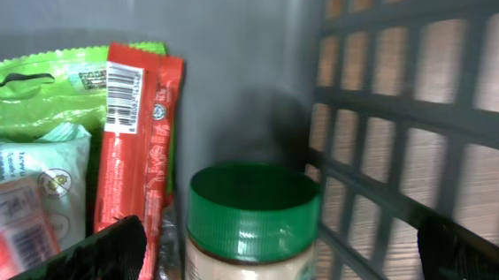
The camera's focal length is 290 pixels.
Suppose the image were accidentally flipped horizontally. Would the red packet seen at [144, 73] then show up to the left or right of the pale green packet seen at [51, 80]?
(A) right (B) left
(B) left
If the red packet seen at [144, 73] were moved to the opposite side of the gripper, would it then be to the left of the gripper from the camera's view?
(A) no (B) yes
(A) no
